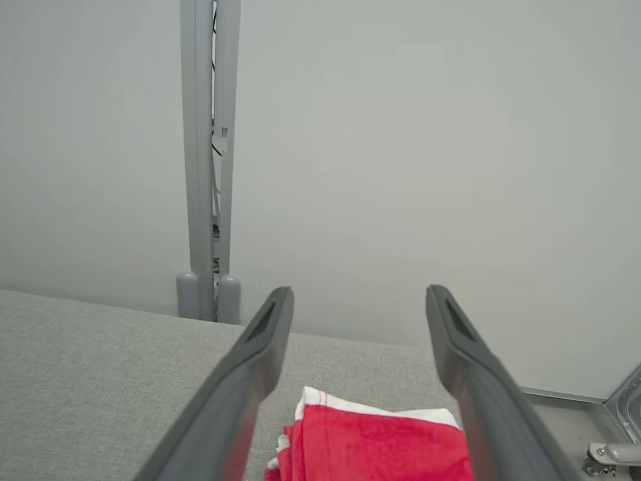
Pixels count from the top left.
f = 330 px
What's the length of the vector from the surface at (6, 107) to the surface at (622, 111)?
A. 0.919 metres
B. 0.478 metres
A.

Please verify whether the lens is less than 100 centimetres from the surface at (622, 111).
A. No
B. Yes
B.

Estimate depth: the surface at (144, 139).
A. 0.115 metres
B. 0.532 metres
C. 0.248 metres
B.

